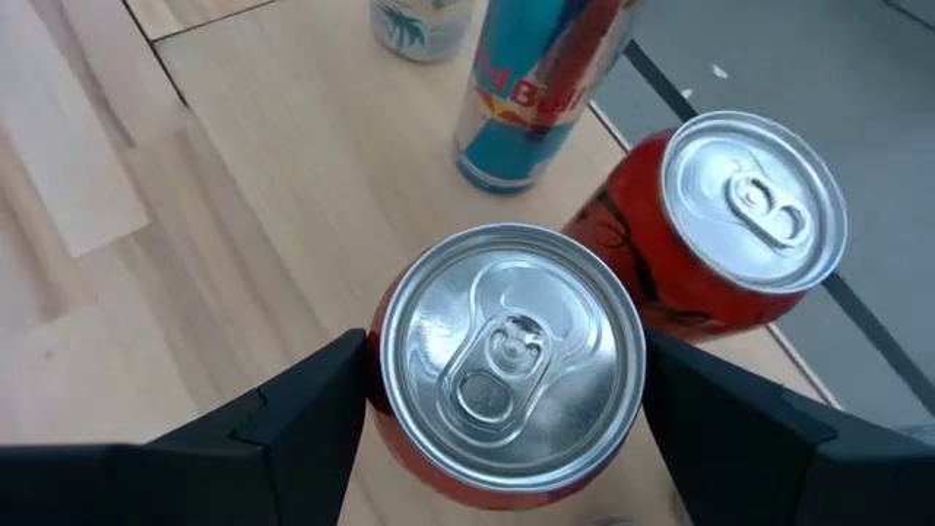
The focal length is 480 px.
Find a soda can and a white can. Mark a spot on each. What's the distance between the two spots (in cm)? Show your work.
Soda can: at (507, 344), depth ≈ 9.8 cm
White can: at (420, 27), depth ≈ 24.8 cm
Offset in the image plane ≈ 14.5 cm
Depth offset = 24.8 - 9.8 = 15.0 cm
Distance = sqrt(offset in the image plane^2 + depth offset^2) = sqrt(14.5^2 + 15.0^2) = 20.9 cm
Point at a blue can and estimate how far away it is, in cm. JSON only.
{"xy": [550, 46], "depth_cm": 15.6}
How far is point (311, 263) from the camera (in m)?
0.229
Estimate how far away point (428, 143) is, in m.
0.259
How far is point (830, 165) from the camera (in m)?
1.487
